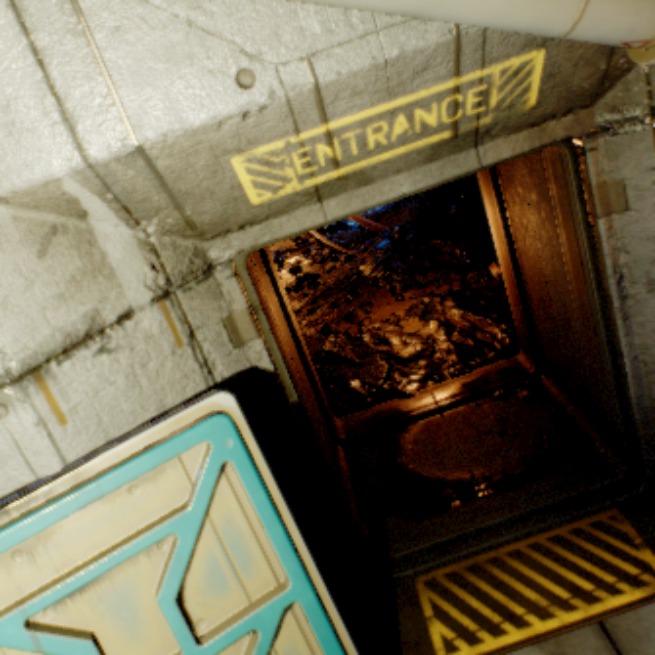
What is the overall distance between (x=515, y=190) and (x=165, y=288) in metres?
2.75

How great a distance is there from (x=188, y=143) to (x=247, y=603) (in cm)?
207

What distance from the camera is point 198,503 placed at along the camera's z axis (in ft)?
9.22

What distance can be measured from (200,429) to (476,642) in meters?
2.16

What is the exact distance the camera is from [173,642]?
2.87m

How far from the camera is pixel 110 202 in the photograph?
2.73 m

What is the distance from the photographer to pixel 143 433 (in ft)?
9.27

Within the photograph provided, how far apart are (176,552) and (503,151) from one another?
248 cm

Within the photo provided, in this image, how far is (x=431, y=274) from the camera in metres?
8.04

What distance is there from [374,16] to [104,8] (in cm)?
104

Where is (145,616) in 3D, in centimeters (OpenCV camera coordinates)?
(-79, 123, 283)

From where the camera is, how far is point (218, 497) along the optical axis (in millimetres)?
2912

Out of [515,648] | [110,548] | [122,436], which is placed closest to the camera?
[110,548]

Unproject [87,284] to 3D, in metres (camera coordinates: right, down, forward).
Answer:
(-1.10, -0.21, 2.85)

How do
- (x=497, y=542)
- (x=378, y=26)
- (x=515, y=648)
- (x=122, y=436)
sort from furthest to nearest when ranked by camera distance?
(x=497, y=542) > (x=515, y=648) > (x=122, y=436) > (x=378, y=26)

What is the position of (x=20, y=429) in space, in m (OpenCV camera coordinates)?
(-1.34, 0.43, 2.79)

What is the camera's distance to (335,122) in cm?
269

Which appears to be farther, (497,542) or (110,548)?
(497,542)

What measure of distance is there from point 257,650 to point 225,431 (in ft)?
3.22

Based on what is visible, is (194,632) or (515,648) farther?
(515,648)

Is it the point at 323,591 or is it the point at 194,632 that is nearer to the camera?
the point at 194,632

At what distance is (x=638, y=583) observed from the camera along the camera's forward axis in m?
3.72

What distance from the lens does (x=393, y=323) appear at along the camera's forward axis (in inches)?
282
